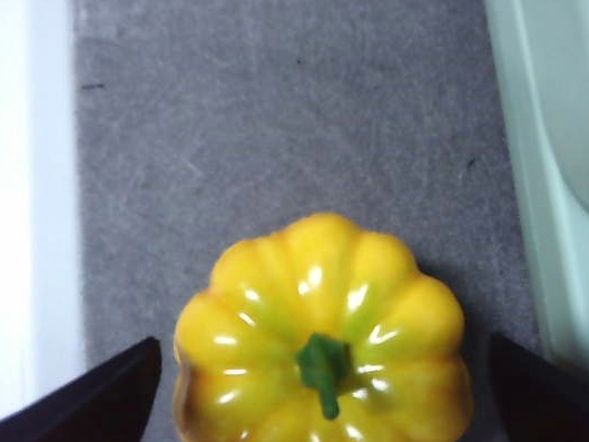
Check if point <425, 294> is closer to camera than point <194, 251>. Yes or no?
Yes.
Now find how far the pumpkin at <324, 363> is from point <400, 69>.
11.8 centimetres.
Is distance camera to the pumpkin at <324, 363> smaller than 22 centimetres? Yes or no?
Yes.
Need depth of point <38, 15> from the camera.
20.5 centimetres.
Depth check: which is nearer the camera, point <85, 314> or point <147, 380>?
Point <147, 380>.
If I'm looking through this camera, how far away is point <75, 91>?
19.7 centimetres.
